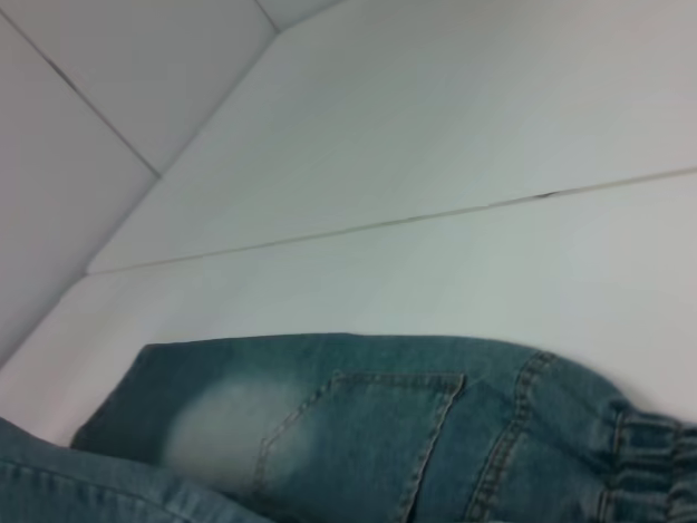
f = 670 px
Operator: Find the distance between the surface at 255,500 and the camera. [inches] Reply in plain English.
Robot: The camera is separated from the surface at 255,500 by 16.3 inches.
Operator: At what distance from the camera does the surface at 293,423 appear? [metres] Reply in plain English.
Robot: Looking through the camera, the surface at 293,423 is about 0.442 metres away.
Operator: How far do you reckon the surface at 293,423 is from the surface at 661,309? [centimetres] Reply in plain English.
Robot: The surface at 293,423 and the surface at 661,309 are 23.3 centimetres apart.
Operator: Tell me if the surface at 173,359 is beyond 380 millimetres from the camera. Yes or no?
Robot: Yes.
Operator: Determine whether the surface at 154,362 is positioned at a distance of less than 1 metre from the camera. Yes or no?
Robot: Yes.
